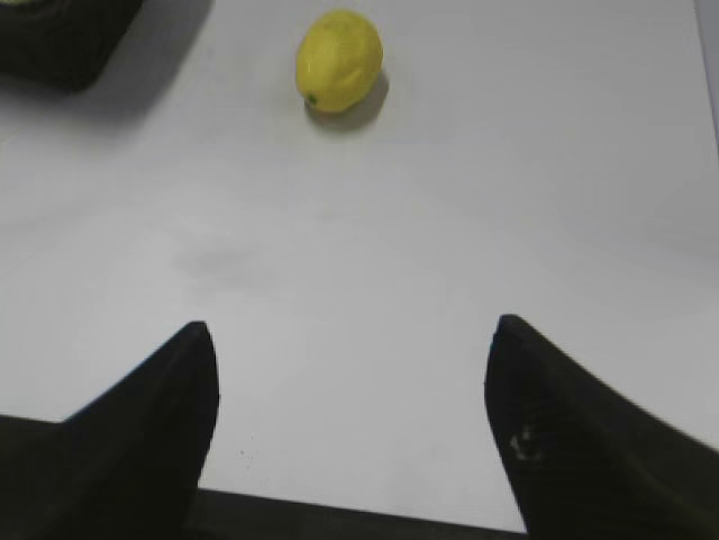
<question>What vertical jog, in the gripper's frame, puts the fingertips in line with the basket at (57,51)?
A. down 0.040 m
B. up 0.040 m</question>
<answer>B</answer>
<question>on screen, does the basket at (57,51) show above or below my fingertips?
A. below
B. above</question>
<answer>B</answer>
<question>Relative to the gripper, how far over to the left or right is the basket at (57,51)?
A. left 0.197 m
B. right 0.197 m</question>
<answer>A</answer>
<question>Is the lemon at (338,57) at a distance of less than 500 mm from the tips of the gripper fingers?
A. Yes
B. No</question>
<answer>A</answer>
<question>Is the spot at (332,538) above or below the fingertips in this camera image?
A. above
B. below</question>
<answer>B</answer>
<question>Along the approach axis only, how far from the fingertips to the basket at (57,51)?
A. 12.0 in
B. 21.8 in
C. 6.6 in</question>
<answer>A</answer>
